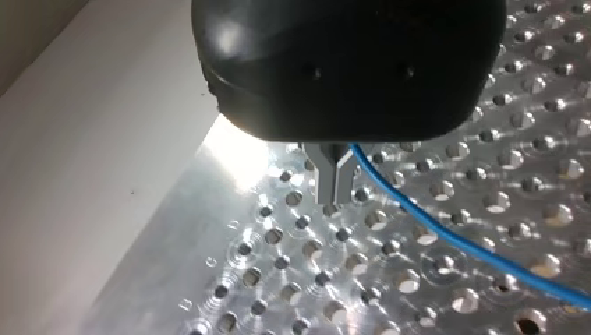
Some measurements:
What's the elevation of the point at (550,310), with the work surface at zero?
0.0 centimeters
